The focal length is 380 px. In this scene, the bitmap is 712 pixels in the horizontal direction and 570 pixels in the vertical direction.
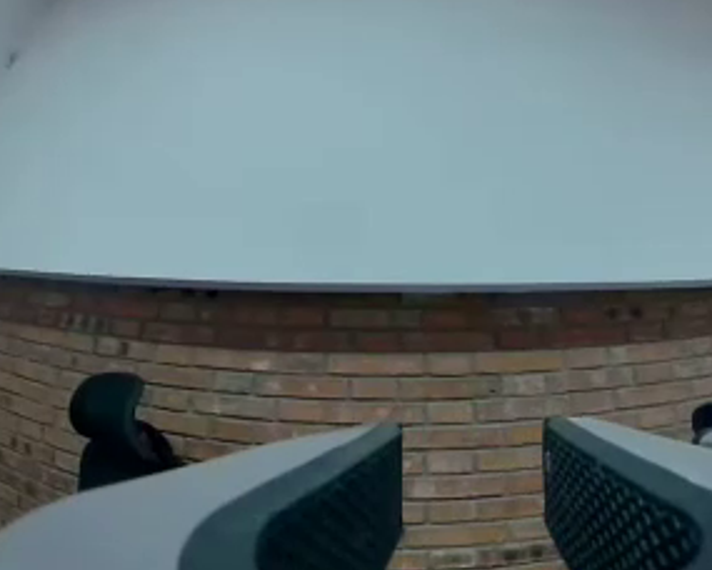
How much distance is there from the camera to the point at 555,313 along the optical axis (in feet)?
2.96

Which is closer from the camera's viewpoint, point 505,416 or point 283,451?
point 283,451

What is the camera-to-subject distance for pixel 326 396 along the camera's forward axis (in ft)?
3.21

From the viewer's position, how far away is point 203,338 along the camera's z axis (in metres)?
1.09

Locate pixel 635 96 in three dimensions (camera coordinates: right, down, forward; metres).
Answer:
(0.839, -0.587, 0.865)

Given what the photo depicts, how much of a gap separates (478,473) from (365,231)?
642mm

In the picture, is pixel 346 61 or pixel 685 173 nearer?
pixel 685 173

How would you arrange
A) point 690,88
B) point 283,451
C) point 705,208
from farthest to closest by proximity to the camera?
point 690,88 → point 705,208 → point 283,451

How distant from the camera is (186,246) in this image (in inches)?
39.52

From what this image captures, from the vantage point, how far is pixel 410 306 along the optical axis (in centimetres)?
99.2

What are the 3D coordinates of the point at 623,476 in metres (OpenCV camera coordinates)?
(0.055, 0.045, 0.067)

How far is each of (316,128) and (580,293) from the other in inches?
34.00

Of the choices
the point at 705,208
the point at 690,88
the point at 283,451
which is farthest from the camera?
the point at 690,88

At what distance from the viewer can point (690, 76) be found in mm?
842

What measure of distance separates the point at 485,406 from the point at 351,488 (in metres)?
0.88

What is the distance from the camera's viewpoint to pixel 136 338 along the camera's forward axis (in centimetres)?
113.3

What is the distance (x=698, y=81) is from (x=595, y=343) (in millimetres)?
1023

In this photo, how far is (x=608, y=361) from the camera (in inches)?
33.09

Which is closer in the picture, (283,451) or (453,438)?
(283,451)

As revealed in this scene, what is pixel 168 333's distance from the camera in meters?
1.11

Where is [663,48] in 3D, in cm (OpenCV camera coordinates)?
(104.9, -85.0, 89.1)

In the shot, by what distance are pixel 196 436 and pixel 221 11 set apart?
143.1 centimetres

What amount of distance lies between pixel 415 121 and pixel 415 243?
364 millimetres
